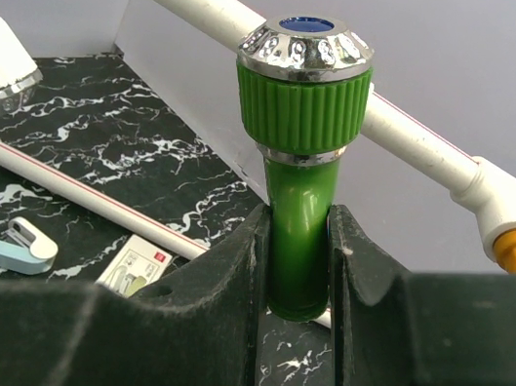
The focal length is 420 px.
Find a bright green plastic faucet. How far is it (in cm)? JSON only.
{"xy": [302, 65], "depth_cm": 10.5}
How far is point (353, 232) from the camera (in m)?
0.112
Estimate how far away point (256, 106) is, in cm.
11.4
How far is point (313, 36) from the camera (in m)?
0.109
